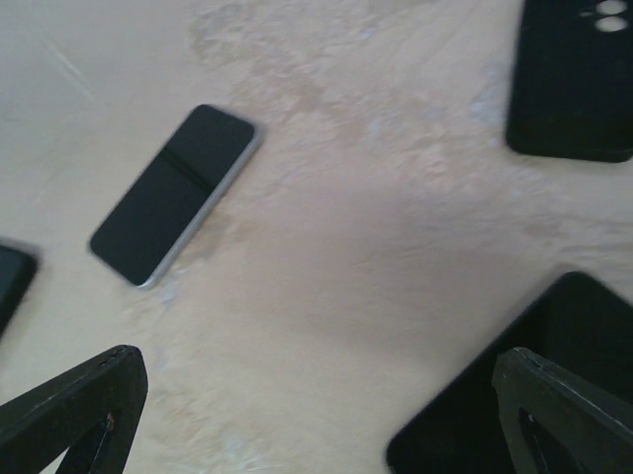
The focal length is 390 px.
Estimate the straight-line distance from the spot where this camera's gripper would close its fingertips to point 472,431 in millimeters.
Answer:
137

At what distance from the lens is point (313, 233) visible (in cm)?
25.7

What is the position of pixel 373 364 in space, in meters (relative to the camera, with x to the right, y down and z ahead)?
(0.032, 0.073, 0.217)

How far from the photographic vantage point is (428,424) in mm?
195

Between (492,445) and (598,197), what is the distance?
155 millimetres

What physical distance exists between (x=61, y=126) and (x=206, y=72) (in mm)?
145

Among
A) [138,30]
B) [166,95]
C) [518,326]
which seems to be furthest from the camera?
[138,30]

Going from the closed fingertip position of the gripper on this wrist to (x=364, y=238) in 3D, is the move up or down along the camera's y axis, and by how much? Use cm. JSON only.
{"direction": "up", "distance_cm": 3.1}

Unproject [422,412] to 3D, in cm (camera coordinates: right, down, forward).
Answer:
(5.5, 9.1, 19.8)

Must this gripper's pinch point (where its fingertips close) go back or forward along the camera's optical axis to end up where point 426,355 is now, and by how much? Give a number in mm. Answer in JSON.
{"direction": "forward", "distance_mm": 117}

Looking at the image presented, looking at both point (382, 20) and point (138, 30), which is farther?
point (138, 30)

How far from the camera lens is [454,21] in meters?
0.304

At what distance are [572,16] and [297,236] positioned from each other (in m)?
0.255

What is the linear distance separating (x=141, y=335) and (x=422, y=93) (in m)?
0.259

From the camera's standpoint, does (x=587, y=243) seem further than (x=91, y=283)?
No

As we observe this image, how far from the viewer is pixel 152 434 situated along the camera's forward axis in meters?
0.227

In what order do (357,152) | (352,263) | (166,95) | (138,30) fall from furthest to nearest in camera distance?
1. (138,30)
2. (166,95)
3. (357,152)
4. (352,263)

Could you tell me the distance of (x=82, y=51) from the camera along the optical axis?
395 millimetres

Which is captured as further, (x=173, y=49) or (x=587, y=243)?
(x=173, y=49)

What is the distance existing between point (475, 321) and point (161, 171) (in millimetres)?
242

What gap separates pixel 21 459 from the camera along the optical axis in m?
0.064

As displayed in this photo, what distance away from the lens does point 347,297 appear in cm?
23.5

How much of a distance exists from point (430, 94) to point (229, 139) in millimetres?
152

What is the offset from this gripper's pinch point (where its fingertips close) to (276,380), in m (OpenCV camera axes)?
(-0.024, 0.052, 0.129)

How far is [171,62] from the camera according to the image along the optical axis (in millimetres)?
357

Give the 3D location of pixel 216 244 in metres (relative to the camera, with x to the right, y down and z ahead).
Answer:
(-0.070, 0.007, 0.269)

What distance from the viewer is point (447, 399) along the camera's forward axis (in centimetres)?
19.7
